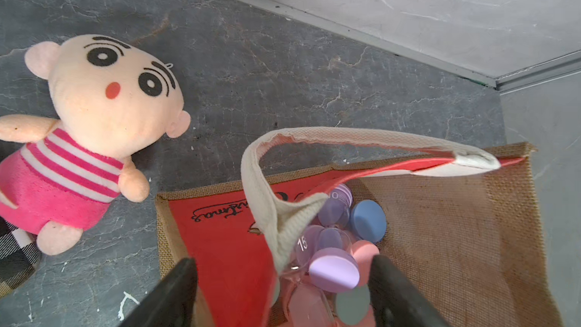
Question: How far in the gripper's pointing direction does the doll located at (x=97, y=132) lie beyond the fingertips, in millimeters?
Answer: 134 mm.

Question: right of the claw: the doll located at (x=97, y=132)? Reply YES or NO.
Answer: NO.

